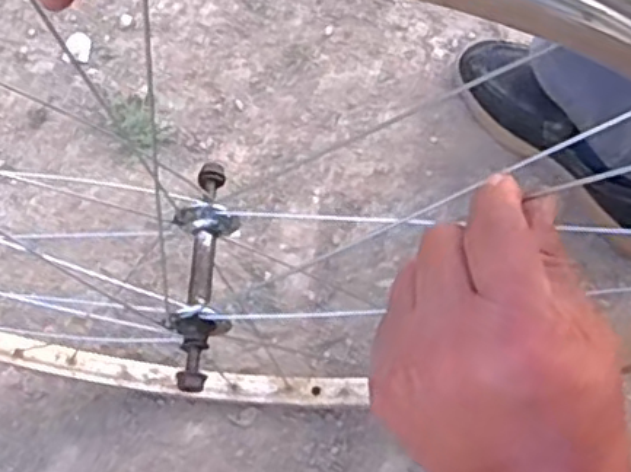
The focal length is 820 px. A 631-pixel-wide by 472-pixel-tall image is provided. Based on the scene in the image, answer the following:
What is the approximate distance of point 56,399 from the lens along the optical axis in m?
0.751

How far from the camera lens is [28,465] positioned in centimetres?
73.7

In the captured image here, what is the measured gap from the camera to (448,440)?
0.310m

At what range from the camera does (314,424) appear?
0.754m

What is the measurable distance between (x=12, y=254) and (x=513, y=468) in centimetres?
60.7

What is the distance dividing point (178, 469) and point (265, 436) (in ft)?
0.271

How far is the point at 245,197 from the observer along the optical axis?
807mm

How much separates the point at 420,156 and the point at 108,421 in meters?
0.386

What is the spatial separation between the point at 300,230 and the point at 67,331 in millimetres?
243

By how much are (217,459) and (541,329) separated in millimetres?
515

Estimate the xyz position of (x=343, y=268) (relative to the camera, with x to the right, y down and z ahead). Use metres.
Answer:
(0.024, 0.029, 0.793)

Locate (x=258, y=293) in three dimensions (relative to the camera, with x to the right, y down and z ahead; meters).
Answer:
(-0.056, 0.053, 0.785)

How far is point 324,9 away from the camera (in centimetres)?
86.9

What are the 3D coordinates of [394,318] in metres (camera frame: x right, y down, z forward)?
(0.030, 0.031, 0.330)

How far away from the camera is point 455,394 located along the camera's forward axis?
298mm

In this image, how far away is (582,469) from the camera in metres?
0.297

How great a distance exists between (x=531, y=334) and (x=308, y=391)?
0.481 m

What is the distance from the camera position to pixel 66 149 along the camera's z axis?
81.6 cm
